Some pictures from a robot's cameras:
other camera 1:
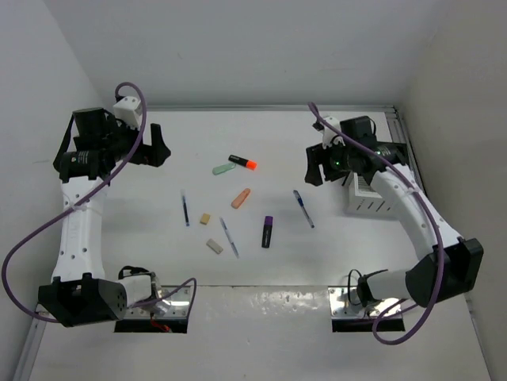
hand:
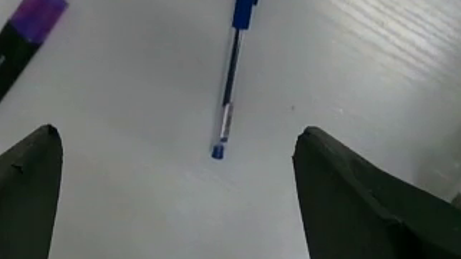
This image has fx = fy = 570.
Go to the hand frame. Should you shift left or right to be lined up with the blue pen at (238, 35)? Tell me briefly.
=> Right, I think.
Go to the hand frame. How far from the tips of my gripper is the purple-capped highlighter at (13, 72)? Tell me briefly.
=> About 0.246 meters straight-line.
